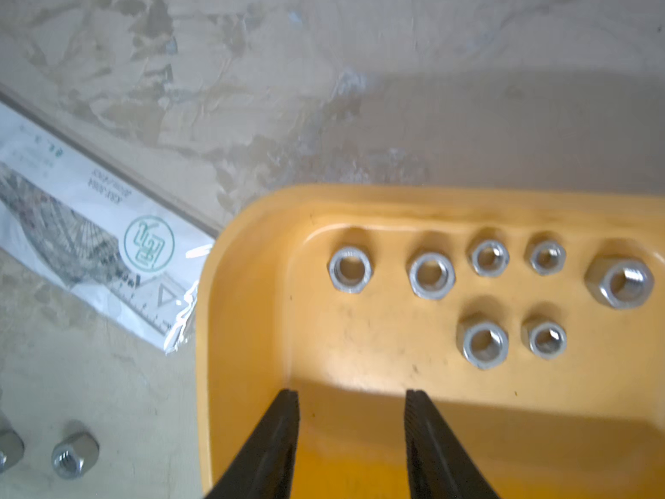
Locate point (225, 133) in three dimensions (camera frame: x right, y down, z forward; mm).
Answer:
(-64, -65, 179)

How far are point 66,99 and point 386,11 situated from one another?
20.6cm

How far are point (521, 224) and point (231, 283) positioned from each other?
0.492 ft

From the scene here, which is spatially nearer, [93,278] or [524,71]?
[524,71]

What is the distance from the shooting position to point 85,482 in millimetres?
235

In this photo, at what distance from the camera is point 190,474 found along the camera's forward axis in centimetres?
21.7

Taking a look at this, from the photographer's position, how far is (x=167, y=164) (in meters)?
0.19

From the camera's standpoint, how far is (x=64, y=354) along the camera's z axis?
0.731 feet

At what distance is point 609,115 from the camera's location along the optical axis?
140mm

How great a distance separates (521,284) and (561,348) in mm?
36

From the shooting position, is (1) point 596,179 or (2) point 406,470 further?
(2) point 406,470

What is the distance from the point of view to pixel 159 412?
0.705 feet

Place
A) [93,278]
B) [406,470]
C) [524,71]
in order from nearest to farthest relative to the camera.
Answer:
1. [524,71]
2. [406,470]
3. [93,278]

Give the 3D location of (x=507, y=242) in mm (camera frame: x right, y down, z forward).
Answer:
(97, -4, 154)

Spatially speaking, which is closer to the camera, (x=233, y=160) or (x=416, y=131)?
(x=416, y=131)

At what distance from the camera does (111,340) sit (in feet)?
0.70

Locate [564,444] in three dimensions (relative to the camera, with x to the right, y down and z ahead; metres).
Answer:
(0.137, 0.107, 0.163)

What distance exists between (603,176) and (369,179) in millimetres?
125

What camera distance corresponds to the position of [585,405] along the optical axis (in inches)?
6.23

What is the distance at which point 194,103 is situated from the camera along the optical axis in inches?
7.10

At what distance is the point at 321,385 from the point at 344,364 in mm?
20

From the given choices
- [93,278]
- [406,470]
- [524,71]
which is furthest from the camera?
[93,278]
